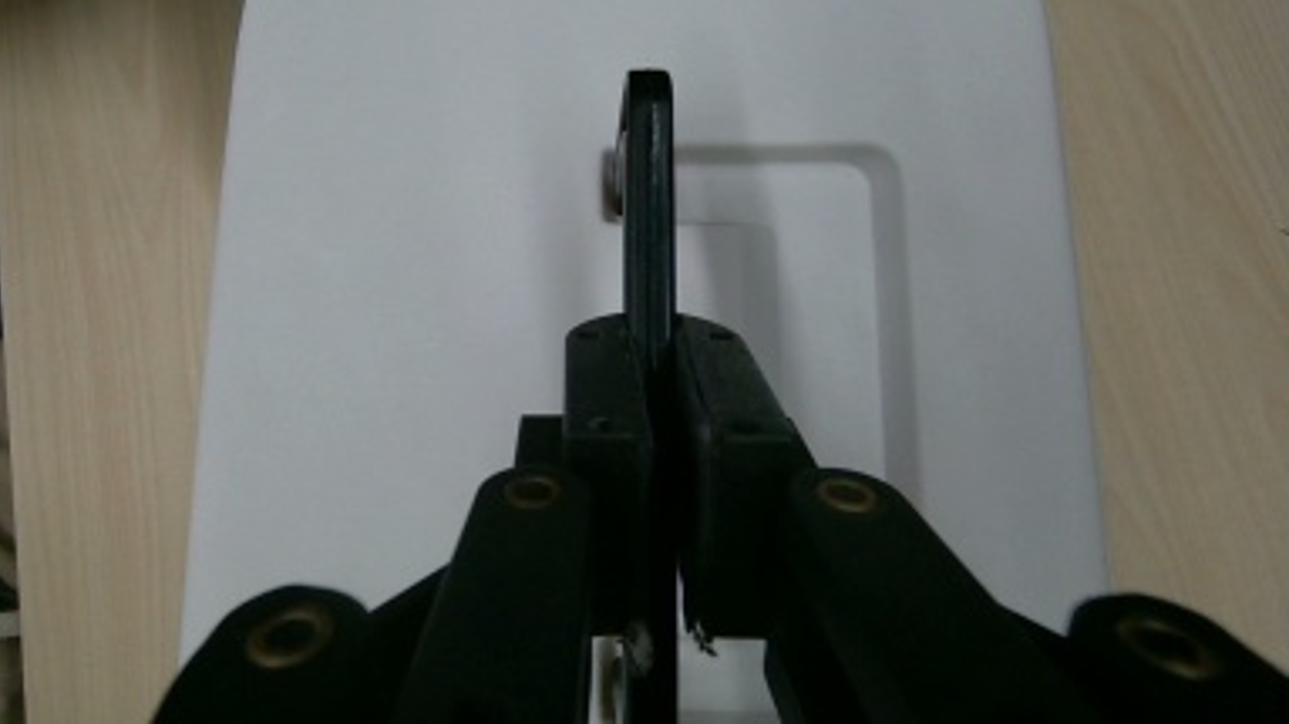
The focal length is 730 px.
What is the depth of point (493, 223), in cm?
14.3
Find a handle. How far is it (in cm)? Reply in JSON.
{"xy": [647, 210], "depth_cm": 9.7}
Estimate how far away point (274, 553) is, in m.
0.13
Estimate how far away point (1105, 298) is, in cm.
28.0
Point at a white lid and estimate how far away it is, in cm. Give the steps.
Location: (368, 254)
Edge pixels: (212, 290), (1070, 257)
Size in pixels = √((1070 − 212)² + (290 − 257)²) = 859 px
Actual size ≈ 16.2 cm
Depth = focal length × actual size ÷ size in pixels = 730 × 16.2 ÷ 859 = 13.8 cm
